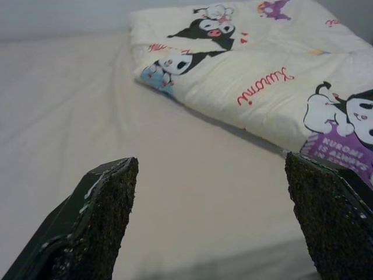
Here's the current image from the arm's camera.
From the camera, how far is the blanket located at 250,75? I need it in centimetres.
It's 50.6 centimetres away.
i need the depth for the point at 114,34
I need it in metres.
About 0.893 metres.
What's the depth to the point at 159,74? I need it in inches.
Depth: 22.9 inches.
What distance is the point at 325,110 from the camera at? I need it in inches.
Its depth is about 16.4 inches.
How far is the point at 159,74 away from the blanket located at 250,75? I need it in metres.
0.217 metres
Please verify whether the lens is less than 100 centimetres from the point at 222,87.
Yes
